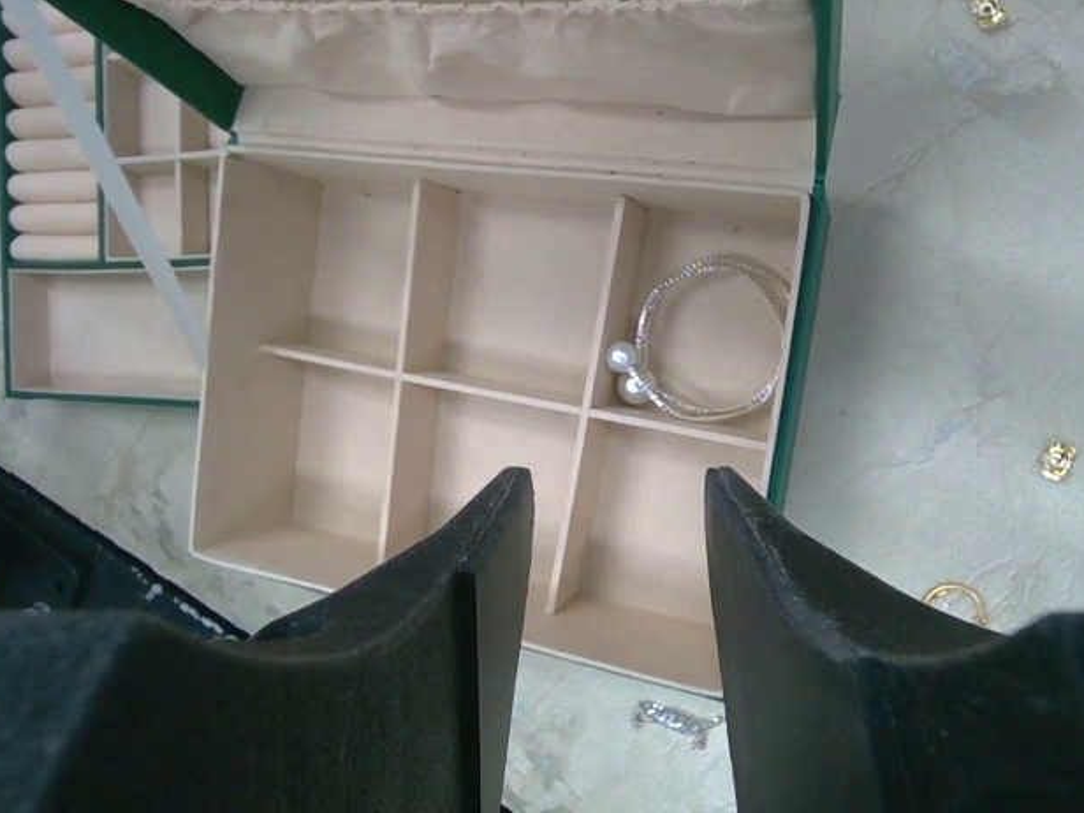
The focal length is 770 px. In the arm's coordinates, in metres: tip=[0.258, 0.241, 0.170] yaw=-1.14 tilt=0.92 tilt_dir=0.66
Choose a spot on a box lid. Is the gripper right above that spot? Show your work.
Box lid: pixel (322, 69)
Spot straight below the gripper: (724, 441)
Gap right in the image ≈ -0.127 m
Gap up in the image ≈ 0.126 m
Image right, in the arm's axes = (cos(yaw), sin(yaw)) = (cos(-1.14), sin(-1.14)) = (0.418, -0.909)
Image up, in the arm's axes = (-sin(yaw), cos(yaw)) = (0.909, 0.418)
Move = gap right * image right + gap up * image up = -0.127 * (0.418, -0.909) + 0.126 * (0.909, 0.418) = (0.061, 0.168) m
Goal = tip + move = (0.258, 0.241) + (0.061, 0.168) = (0.319, 0.409) m
Length of the move = sqrt(0.061^2 + 0.168^2) = 0.179 m
Lined up (within 0.02 m)? 0.179 >= 0.02, so no
